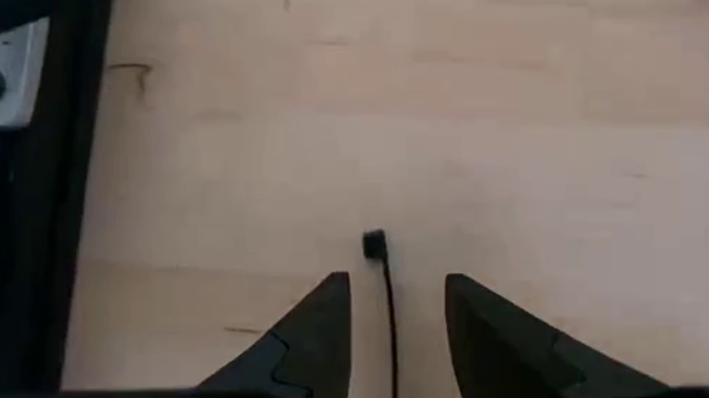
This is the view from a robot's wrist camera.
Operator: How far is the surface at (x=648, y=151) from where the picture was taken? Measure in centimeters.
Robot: around 11.4 cm
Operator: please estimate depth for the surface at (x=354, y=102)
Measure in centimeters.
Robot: around 13.0 cm
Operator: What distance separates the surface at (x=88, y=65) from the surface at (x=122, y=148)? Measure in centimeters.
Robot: around 2.5 cm
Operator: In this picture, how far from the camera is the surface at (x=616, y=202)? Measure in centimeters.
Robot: around 11.4 cm
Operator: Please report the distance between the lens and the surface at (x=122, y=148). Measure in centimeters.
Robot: around 14.3 cm
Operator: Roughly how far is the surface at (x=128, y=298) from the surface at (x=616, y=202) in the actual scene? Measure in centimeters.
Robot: around 13.6 cm
